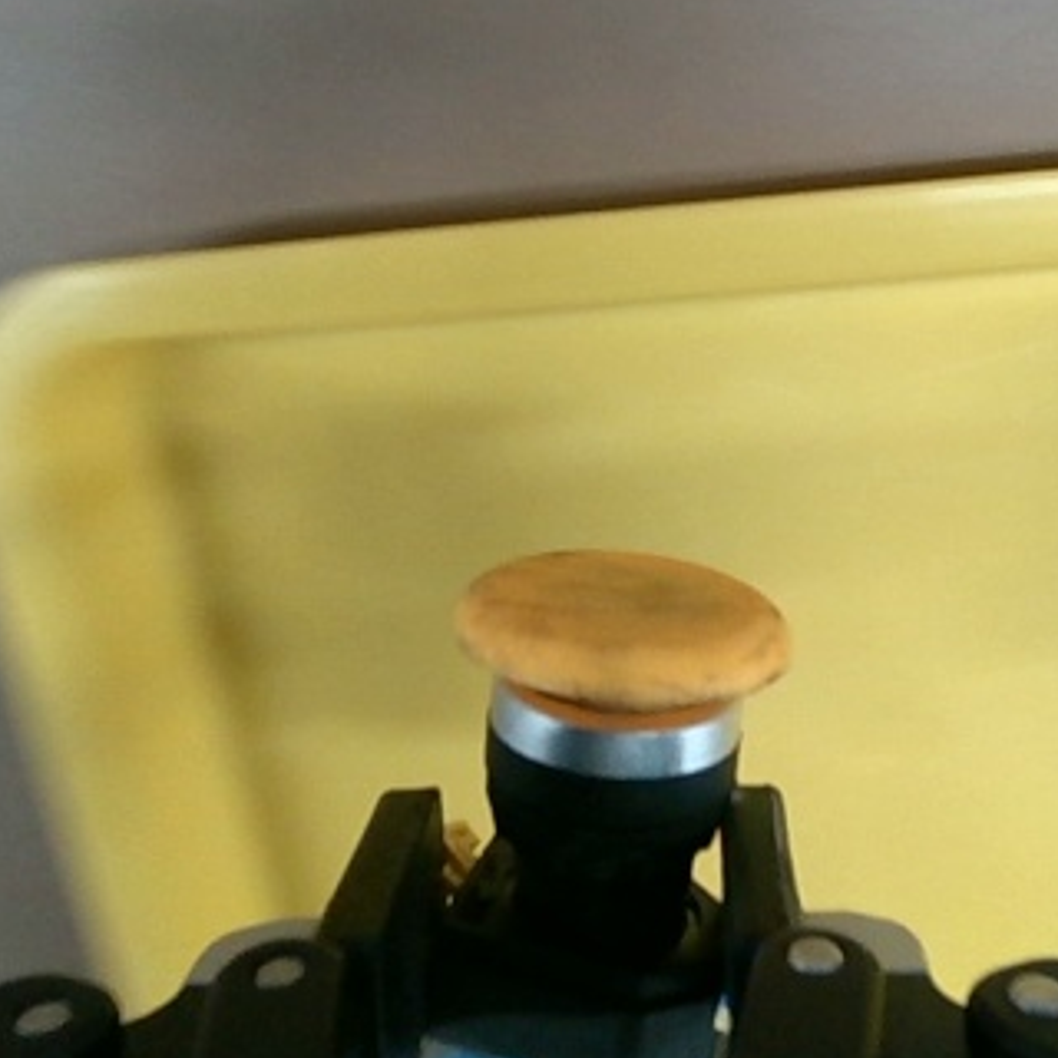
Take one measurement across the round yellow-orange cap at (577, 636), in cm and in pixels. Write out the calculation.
Real size: about 4.0 cm
Edge pixels: (457, 636), (788, 636)
Size in pixels = 788 - 457 = 331 px
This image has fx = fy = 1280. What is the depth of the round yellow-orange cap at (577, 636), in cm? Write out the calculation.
Depth = focal length * real size / size in pixels = 1280 * 4.0 / 331 = 15.5 cm
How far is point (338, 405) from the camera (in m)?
0.258
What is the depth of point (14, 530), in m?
0.248
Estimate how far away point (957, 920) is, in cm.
29.2
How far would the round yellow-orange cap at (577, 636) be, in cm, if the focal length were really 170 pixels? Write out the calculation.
Depth = focal length * real size / size in pixels = 170 * 4.0 / 331 = 2.1 cm
